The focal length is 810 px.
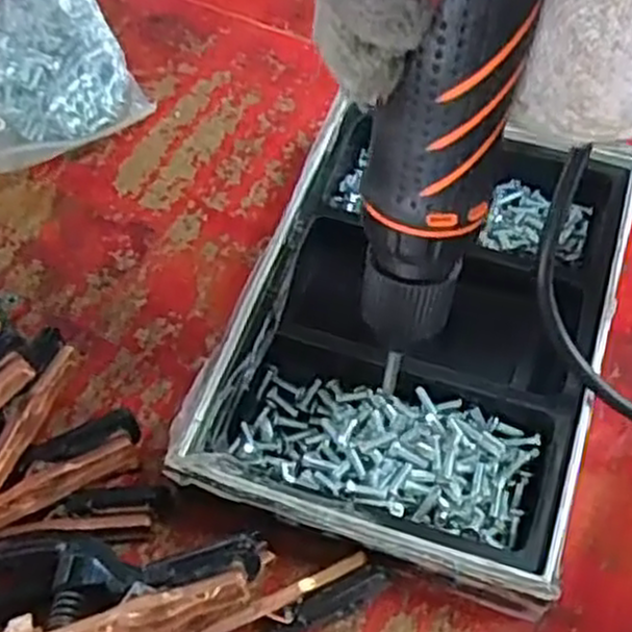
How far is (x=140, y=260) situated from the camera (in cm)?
41.3

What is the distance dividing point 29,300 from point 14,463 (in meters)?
0.108

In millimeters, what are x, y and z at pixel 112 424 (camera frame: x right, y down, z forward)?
(-83, 45, 330)

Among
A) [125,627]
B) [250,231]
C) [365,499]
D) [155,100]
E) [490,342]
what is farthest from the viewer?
[155,100]

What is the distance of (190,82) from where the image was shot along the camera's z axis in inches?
18.97

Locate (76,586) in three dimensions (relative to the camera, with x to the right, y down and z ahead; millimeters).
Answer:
(-86, 97, 286)

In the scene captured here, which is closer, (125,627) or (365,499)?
(125,627)

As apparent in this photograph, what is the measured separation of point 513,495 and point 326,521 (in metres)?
0.082

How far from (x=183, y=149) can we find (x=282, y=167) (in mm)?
56

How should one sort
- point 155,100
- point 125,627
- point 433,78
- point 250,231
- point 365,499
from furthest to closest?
point 155,100 → point 250,231 → point 365,499 → point 125,627 → point 433,78

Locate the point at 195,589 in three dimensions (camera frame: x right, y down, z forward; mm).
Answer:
(-43, 97, 281)

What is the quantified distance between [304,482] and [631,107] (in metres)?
0.187

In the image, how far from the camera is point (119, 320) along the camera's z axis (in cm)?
39.6

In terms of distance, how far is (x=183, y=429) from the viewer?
31.8 cm

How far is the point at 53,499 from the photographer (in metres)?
0.324

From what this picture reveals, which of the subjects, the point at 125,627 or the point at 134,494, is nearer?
the point at 125,627

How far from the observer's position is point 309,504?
0.987ft

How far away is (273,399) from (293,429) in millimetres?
16

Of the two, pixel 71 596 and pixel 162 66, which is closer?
pixel 71 596

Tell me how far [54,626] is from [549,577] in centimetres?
17.5

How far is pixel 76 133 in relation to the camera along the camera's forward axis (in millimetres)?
452

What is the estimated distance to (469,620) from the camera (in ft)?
1.037

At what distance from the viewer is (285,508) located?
0.985ft
